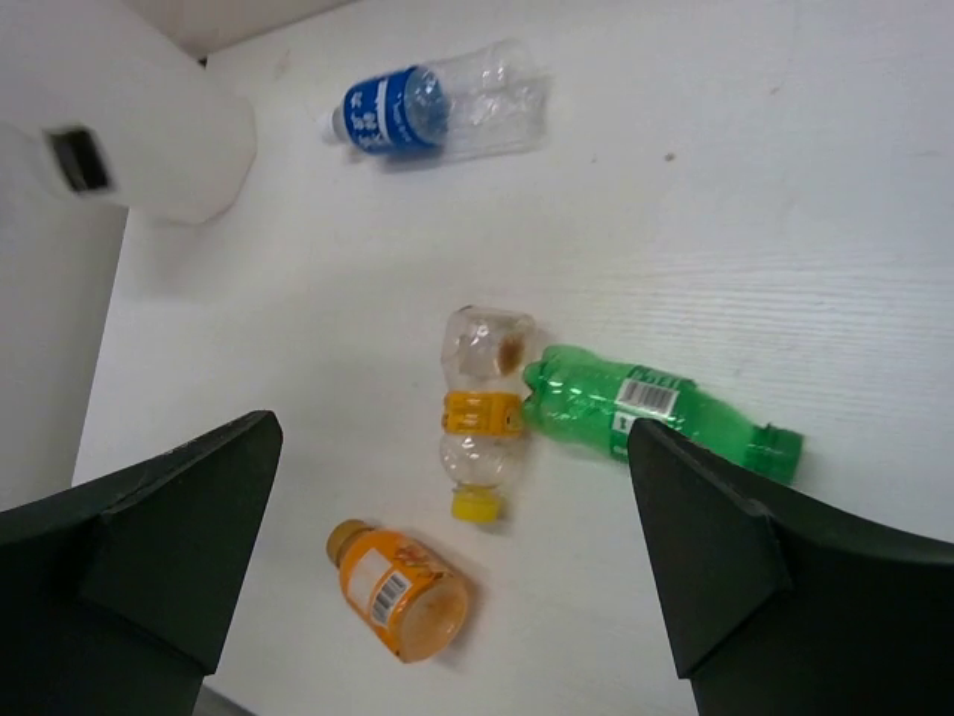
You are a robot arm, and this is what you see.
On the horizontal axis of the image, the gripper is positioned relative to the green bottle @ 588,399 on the left.
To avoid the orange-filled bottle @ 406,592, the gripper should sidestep right.
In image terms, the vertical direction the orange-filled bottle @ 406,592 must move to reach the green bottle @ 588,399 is up.
